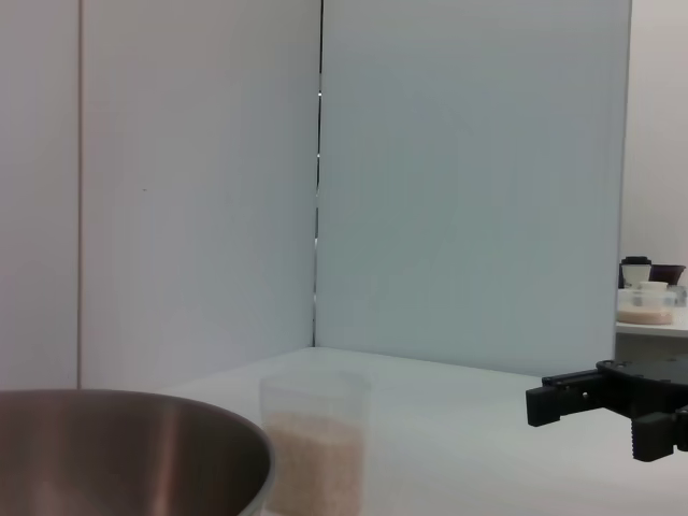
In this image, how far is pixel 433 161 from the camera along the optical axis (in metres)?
0.846

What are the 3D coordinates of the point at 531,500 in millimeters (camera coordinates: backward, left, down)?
(-431, -127, 157)

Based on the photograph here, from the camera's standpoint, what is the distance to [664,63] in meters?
1.931

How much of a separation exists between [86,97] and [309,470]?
40.8cm

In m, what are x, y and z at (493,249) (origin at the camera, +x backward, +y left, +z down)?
(-0.811, -0.194, -0.013)

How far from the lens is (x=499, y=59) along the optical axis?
2.634ft

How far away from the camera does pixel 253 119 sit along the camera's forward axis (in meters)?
0.797

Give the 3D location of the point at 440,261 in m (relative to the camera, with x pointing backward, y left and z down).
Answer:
(-0.845, -0.134, 0.001)

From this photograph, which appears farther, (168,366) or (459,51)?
(459,51)

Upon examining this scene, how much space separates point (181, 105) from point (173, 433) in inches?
16.96

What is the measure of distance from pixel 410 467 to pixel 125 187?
0.375 meters

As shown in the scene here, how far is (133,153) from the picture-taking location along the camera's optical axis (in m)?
0.645

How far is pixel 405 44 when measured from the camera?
86.2 cm

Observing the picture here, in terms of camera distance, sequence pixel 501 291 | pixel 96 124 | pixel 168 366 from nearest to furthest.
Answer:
1. pixel 96 124
2. pixel 168 366
3. pixel 501 291

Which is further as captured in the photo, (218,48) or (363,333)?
(363,333)

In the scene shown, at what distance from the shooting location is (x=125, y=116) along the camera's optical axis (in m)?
0.634

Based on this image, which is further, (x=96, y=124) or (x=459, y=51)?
(x=459, y=51)

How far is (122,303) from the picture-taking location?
0.643 m

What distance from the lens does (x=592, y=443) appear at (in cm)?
54.5

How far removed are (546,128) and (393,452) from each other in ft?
1.483

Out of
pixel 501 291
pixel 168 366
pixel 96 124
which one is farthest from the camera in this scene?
pixel 501 291

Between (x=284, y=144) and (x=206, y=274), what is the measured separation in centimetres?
21.6

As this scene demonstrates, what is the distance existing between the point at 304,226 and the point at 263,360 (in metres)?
0.194
